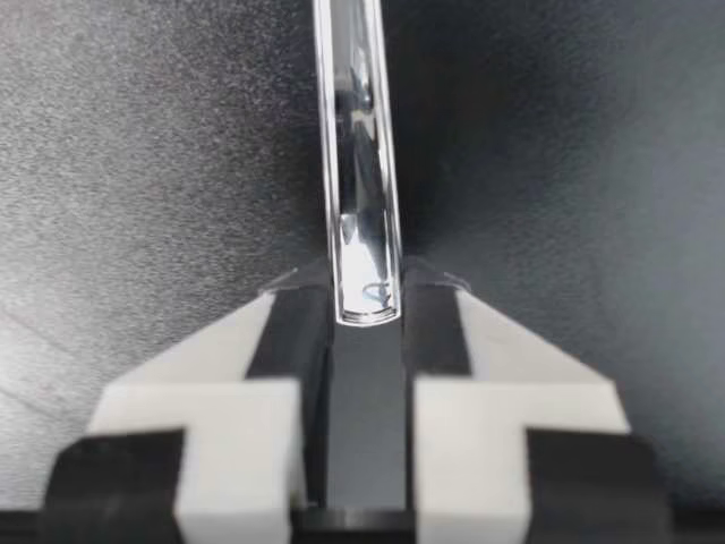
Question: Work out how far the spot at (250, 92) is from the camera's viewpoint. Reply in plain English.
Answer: The spot at (250, 92) lies at roughly 6.1 inches from the camera.

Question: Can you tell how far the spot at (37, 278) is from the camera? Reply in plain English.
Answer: The photo places the spot at (37, 278) at a depth of 7.2 inches.

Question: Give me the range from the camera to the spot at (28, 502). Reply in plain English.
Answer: The z-distance from the camera to the spot at (28, 502) is 8.9 inches.

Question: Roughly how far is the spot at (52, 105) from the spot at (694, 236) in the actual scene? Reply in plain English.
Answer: Straight-line distance, the spot at (52, 105) to the spot at (694, 236): 5.8 inches.

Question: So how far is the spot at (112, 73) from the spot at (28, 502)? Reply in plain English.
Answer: A string stretched from the spot at (112, 73) to the spot at (28, 502) would measure 5.6 inches.

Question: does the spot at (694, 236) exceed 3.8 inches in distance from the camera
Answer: Yes

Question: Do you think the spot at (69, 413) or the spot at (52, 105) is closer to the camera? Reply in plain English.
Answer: Comparing the spot at (69, 413) with the spot at (52, 105), the nearer to the camera is the spot at (52, 105).

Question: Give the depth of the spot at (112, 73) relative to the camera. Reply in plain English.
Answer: Looking through the camera, the spot at (112, 73) is about 6.1 inches away.

